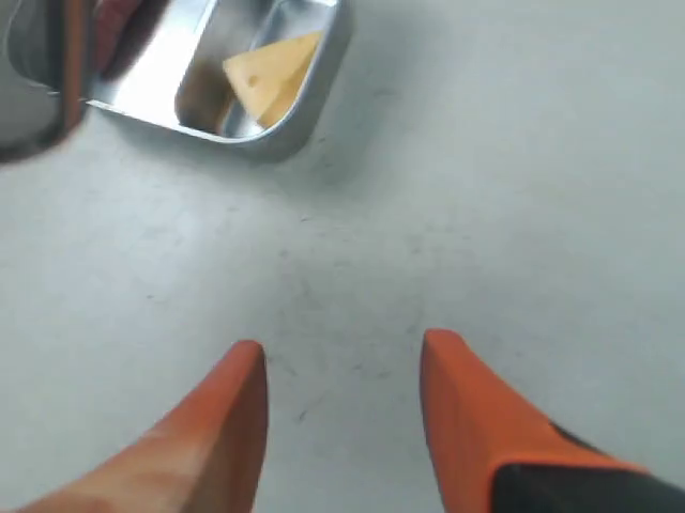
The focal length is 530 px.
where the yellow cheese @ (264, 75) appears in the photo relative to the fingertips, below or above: above
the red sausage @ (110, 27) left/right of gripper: left
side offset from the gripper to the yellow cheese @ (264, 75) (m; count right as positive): -0.05
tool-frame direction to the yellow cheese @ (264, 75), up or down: up
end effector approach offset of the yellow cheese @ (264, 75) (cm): 24
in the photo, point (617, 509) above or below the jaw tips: below
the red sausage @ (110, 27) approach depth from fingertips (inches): 12
